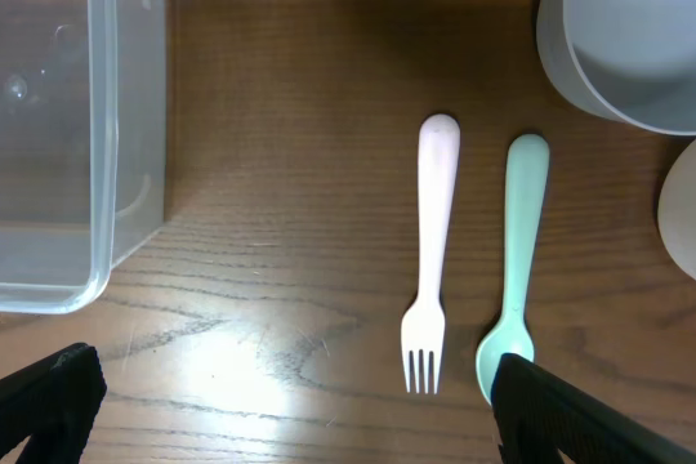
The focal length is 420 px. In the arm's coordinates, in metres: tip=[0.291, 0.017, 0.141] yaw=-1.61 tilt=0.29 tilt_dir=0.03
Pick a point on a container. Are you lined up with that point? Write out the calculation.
Container: pixel (25, 79)
Where the gripper would land: (298, 252)
Error right in the image ~ -0.157 m
Error up in the image ~ 0.099 m
Image right, in the arm's axes = (cos(yaw), sin(yaw)) = (cos(-1.61), sin(-1.61)) = (-0.039, -0.999)
Image up, in the arm's axes = (-sin(yaw), cos(yaw)) = (0.999, -0.039)
Move = error right * image right + error up * image up = -0.157 * (-0.039, -0.999) + 0.099 * (0.999, -0.039) = (0.105, 0.153) m
New position = tip + move = (0.291, 0.017) + (0.105, 0.153) = (0.396, 0.170) m
Length of the move = sqrt(0.105**2 + 0.153**2) = 0.186 m
Lined up (within 0.02 m)? 0.186 >= 0.02, so no
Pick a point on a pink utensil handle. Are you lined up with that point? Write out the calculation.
Pink utensil handle: pixel (440, 139)
Where the gripper would land: (298, 252)
Error right in the image ~ 0.077 m
Error up in the image ~ 0.065 m
Image right, in the arm's axes = (cos(yaw), sin(yaw)) = (cos(-1.61), sin(-1.61)) = (-0.039, -0.999)
Image up, in the arm's axes = (-sin(yaw), cos(yaw)) = (0.999, -0.039)
Move = error right * image right + error up * image up = 0.077 * (-0.039, -0.999) + 0.065 * (0.999, -0.039) = (0.062, -0.079) m
New position = tip + move = (0.291, 0.017) + (0.062, -0.079) = (0.353, -0.062) m
Length of the move = sqrt(0.062**2 + (-0.079)**2) = 0.100 m
Lined up (within 0.02 m)? 0.100 >= 0.02, so no
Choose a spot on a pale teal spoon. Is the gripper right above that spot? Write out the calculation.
Pale teal spoon: pixel (529, 155)
Where the gripper would land: (298, 252)
Error right in the image ~ 0.126 m
Error up in the image ~ 0.057 m
Image right, in the arm's axes = (cos(yaw), sin(yaw)) = (cos(-1.61), sin(-1.61)) = (-0.039, -0.999)
Image up, in the arm's axes = (-sin(yaw), cos(yaw)) = (0.999, -0.039)
Move = error right * image right + error up * image up = 0.126 * (-0.039, -0.999) + 0.057 * (0.999, -0.039) = (0.052, -0.128) m
New position = tip + move = (0.291, 0.017) + (0.052, -0.128) = (0.343, -0.111) m
Length of the move = sqrt(0.052**2 + (-0.128)**2) = 0.138 m
Lined up (within 0.02 m)? 0.138 >= 0.02, so no
